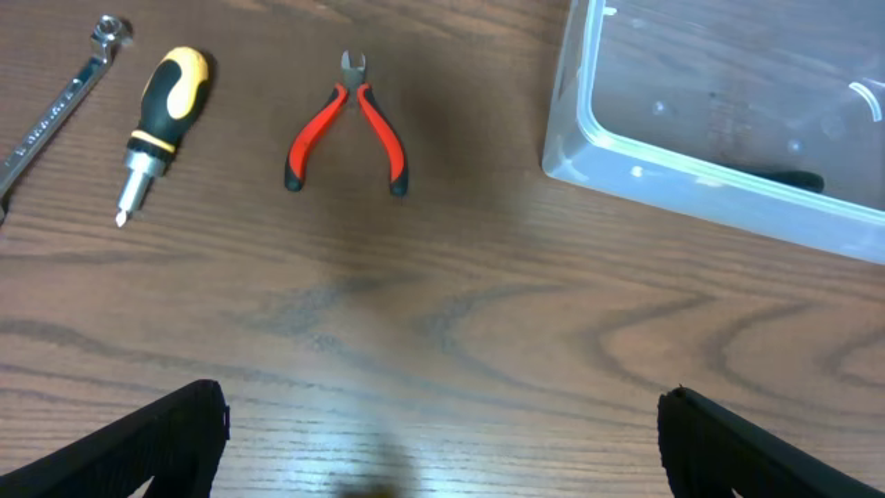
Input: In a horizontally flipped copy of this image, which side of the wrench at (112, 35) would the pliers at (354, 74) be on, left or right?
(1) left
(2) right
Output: (1)
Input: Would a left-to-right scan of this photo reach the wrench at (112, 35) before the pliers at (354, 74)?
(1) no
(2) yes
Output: (2)
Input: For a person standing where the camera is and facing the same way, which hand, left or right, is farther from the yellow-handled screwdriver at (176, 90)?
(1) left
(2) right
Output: (2)
